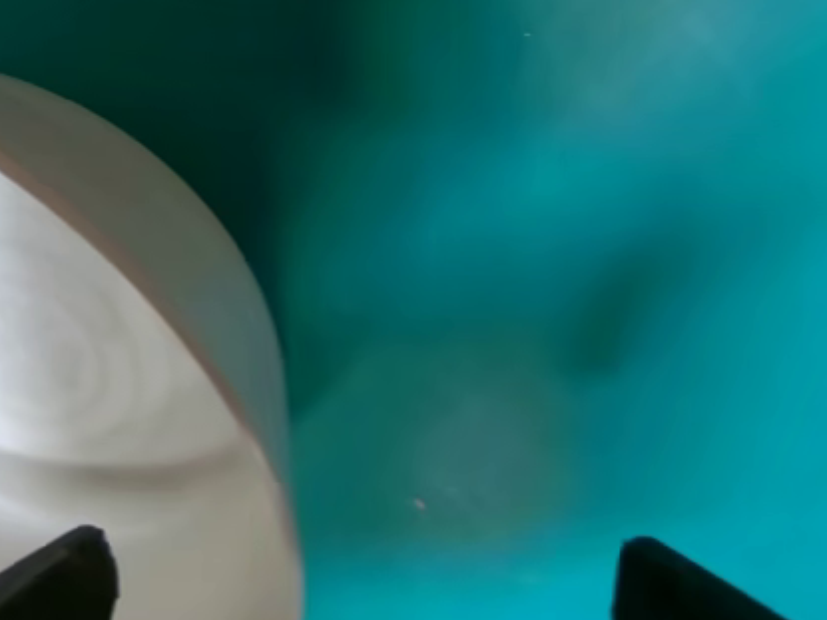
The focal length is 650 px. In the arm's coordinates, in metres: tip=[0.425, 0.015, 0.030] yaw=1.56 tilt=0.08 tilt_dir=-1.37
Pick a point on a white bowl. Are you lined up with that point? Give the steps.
White bowl: at (2, 353)
Where the gripper would land: (376, 430)
Gap right in the picture: about -0.063 m
Gap up in the picture: about 0.019 m
Picture right, in the arm's axes = (cos(yaw), sin(yaw)) = (cos(1.56), sin(1.56)) = (0.011, 1.000)
Picture up, in the arm's axes = (-sin(yaw), cos(yaw)) = (-1.000, 0.011)
Move = gap right * picture right + gap up * picture up = -0.063 * (0.011, 1.000) + 0.019 * (-1.000, 0.011) = (-0.020, -0.063) m
New position = tip + move = (0.425, 0.015) + (-0.020, -0.063) = (0.405, -0.048) m
Distance to move = sqrt((-0.020)^2 + (-0.063)^2) = 0.066 m
Lined up (within 0.02 m)? 0.066 >= 0.02, so no
